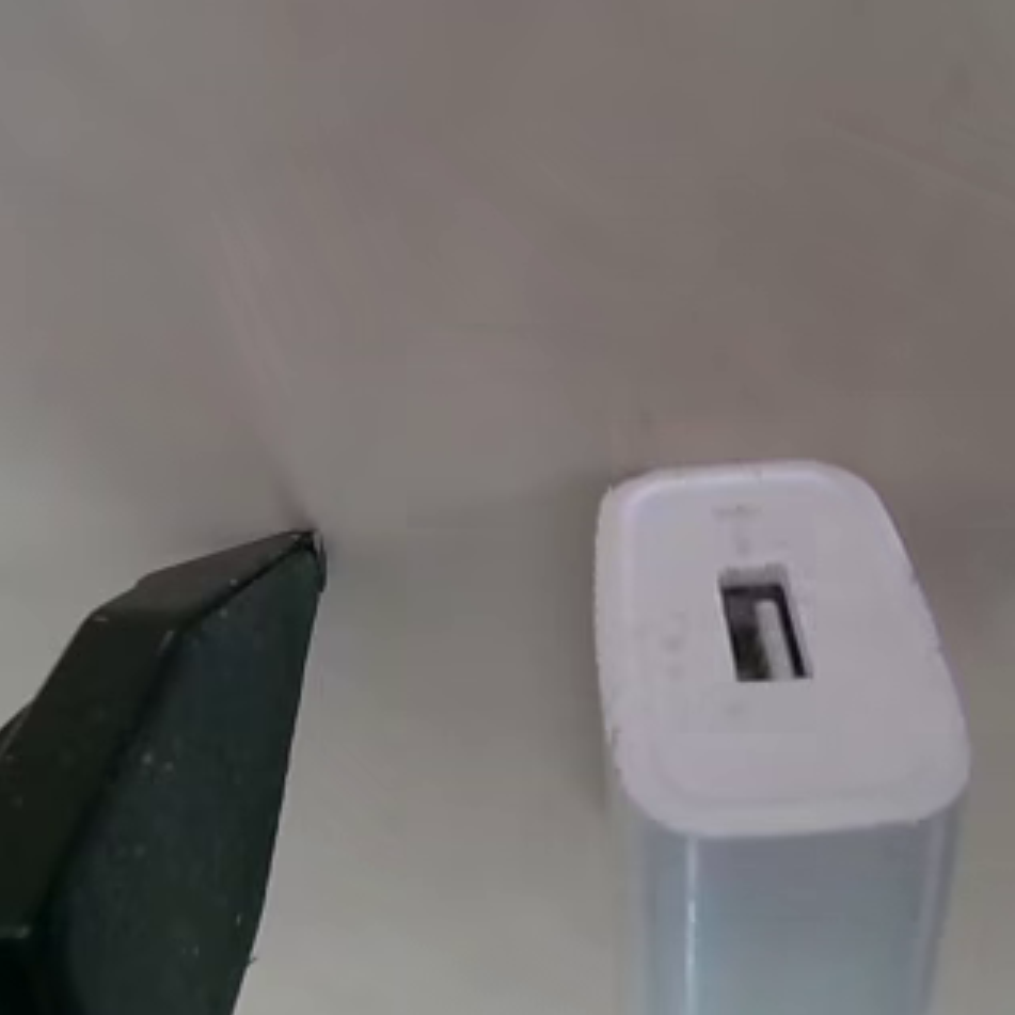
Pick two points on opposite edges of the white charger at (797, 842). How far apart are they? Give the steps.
True size: about 2.0 cm
Opposite edges: (630, 861), (952, 825)
Apparent size = sqrt((952 - 630)^2 + (861 - 825)^2) = 324 px
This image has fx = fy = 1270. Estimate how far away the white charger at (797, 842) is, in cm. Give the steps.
Depth = focal length * true size / apparent size = 1270 * 2.0 / 324 = 7.8 cm
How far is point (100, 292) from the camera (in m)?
0.09
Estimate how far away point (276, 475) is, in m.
0.10
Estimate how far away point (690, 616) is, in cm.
8.9
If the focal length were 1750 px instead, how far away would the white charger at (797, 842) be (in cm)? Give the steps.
Depth = focal length * true size / apparent size = 1750 * 2.0 / 324 = 10.8 cm
